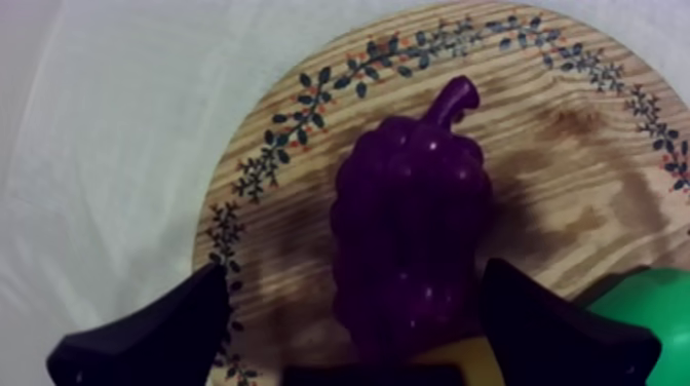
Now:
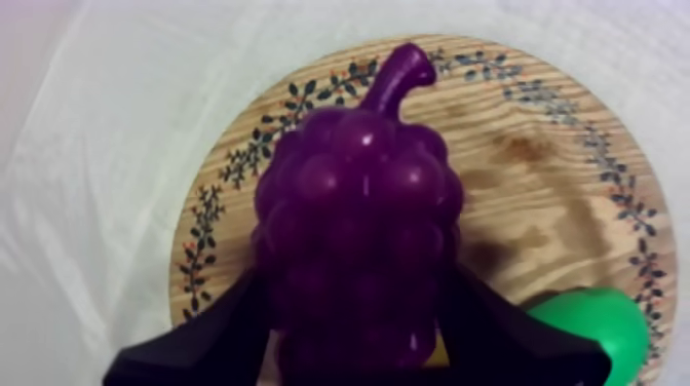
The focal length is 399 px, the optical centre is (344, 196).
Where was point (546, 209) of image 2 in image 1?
[601, 187]
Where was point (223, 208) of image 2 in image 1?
[242, 227]
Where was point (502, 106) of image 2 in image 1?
[544, 76]
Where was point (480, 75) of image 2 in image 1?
[515, 43]
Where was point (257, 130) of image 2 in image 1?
[269, 133]
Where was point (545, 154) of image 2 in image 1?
[595, 126]
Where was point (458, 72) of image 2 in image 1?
[491, 41]
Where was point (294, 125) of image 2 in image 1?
[311, 122]
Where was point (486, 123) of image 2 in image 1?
[528, 97]
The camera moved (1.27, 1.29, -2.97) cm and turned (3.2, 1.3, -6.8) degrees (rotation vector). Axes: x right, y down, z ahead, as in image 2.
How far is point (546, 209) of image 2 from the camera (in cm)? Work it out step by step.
In image 1: (601, 187)
Lens distortion: too large to triangulate
Depth by eye: about 20.9 cm
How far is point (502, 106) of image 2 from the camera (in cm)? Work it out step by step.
In image 1: (544, 76)
Lens distortion: too large to triangulate
Depth by eye: about 21.2 cm
